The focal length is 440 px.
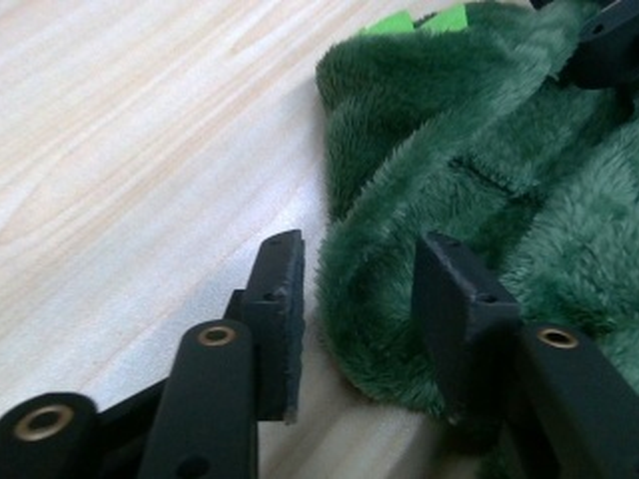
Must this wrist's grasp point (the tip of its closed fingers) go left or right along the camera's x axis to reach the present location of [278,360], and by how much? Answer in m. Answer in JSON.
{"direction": "left", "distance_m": 0.017}

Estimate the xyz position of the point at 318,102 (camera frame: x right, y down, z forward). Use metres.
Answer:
(0.000, -0.049, 0.155)

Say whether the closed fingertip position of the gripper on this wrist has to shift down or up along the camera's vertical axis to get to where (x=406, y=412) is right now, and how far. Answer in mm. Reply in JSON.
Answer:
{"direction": "down", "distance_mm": 37}

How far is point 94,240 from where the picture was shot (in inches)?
5.06

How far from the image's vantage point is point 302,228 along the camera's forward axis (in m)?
0.13

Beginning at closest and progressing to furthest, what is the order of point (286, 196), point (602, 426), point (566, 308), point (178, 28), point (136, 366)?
point (602, 426) < point (566, 308) < point (136, 366) < point (286, 196) < point (178, 28)

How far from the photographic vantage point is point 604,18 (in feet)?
0.41

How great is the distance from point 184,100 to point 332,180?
0.06 metres

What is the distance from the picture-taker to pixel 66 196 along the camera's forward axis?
0.440 ft

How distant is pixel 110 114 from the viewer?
14.8cm

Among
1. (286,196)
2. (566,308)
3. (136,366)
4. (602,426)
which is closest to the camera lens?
(602,426)

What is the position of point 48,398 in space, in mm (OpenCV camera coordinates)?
(-37, 22, 59)

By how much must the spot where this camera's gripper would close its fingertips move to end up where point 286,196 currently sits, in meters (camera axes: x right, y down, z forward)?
(-0.021, -0.021, 0.025)

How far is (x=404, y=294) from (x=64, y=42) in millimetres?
154

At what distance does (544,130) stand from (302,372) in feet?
0.35

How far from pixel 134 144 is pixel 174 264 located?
0.151 ft

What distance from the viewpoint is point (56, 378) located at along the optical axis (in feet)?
0.37

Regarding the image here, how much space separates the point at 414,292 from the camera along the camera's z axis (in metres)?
0.10

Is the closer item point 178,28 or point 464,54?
point 464,54

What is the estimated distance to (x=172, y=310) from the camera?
0.12 m

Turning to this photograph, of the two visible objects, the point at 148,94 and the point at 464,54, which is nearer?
the point at 464,54

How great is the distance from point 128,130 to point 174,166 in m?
0.02

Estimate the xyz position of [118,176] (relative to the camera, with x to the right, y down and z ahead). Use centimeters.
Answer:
(-6.4, -2.0, 13.8)

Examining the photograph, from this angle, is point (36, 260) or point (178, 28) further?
point (178, 28)

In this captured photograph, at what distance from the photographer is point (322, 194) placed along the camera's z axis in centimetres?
14.0

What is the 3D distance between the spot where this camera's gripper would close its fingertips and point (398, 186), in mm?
29

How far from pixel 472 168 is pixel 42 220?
0.415 ft
